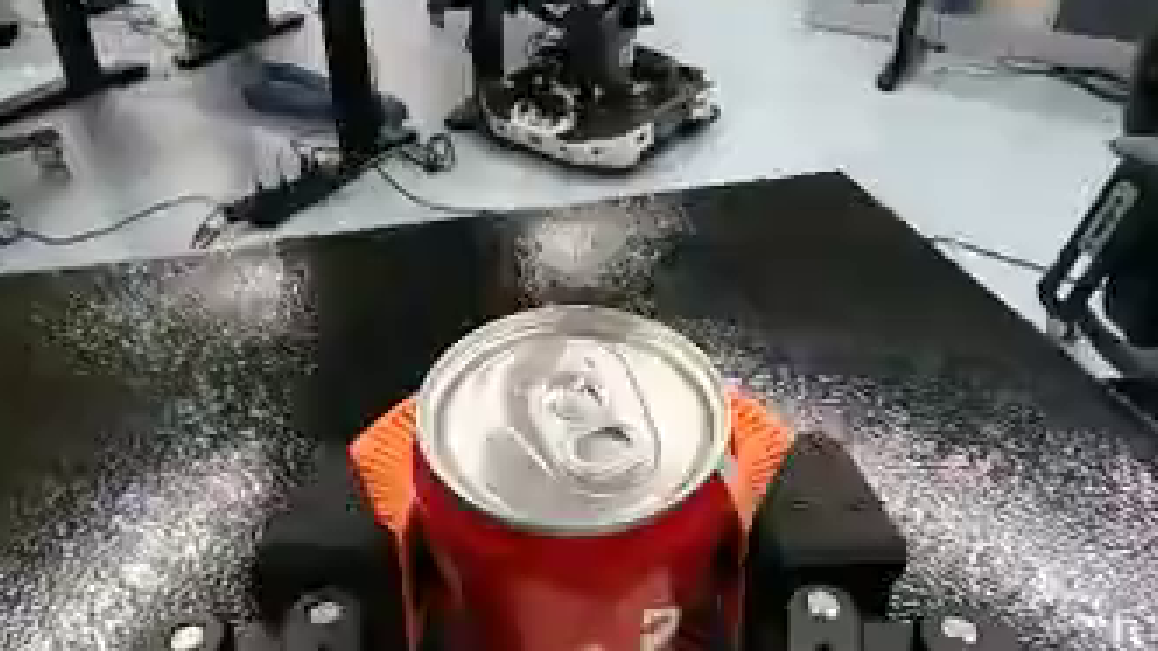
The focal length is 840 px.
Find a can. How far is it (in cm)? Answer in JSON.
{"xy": [579, 509], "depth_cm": 12.7}
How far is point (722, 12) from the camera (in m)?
3.634
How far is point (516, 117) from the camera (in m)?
2.297
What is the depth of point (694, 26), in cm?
344.5
